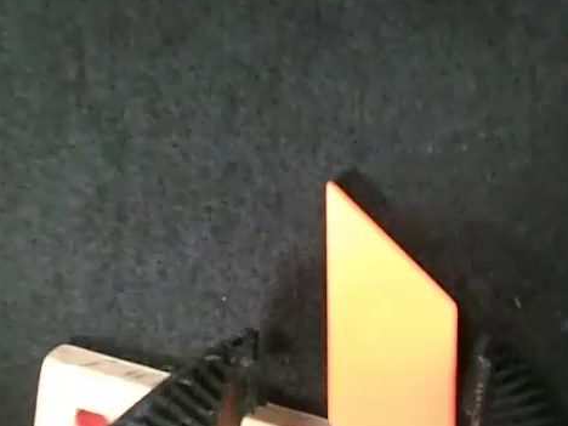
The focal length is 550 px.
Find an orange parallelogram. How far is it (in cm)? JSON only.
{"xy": [390, 316], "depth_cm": 11.5}
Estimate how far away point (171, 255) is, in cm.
12.3
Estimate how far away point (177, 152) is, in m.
0.116
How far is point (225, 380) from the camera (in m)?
0.110
